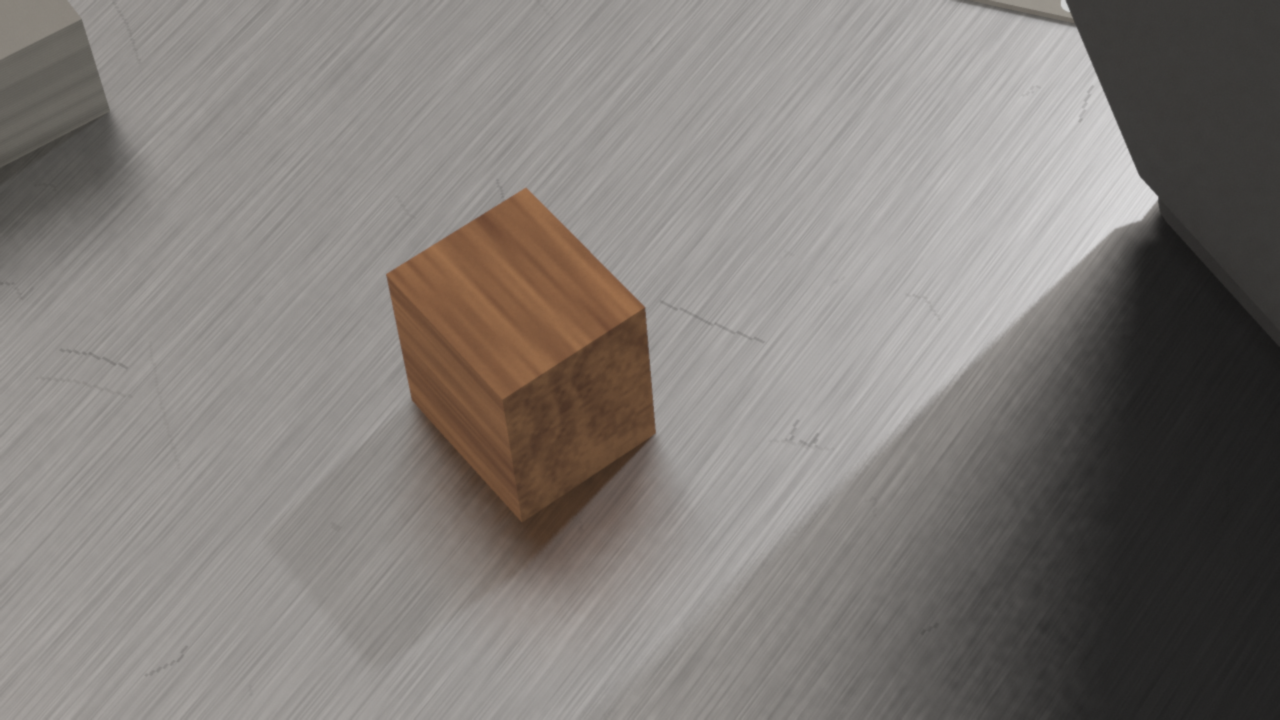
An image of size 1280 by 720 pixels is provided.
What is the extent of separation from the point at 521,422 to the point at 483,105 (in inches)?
4.32

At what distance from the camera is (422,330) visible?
531 mm

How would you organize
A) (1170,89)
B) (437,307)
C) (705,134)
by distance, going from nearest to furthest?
(1170,89) → (437,307) → (705,134)

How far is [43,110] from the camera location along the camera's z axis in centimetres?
60.1

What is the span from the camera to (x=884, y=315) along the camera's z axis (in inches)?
22.45

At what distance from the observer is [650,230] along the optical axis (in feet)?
1.923

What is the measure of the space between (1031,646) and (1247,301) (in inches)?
3.46

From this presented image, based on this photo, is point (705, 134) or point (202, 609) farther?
point (705, 134)

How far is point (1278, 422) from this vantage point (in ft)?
1.805

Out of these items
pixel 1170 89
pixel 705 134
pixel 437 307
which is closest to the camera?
pixel 1170 89

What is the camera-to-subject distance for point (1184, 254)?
1.887 ft

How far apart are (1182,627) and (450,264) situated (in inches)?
5.97

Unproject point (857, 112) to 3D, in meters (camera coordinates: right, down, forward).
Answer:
(0.046, -0.052, 0.602)

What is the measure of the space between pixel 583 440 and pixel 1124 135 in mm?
123

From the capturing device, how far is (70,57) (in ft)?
1.954

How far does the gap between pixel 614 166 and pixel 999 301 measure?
0.285 ft

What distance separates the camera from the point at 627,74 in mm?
612

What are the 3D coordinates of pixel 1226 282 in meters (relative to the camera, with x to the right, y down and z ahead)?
(0.117, -0.015, 0.564)

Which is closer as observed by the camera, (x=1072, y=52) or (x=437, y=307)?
(x=437, y=307)

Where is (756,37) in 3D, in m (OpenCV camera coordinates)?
(0.025, -0.070, 0.616)

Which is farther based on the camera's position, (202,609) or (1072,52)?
(1072,52)

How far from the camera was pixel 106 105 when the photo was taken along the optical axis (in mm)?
611

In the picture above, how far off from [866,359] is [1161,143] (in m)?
0.075
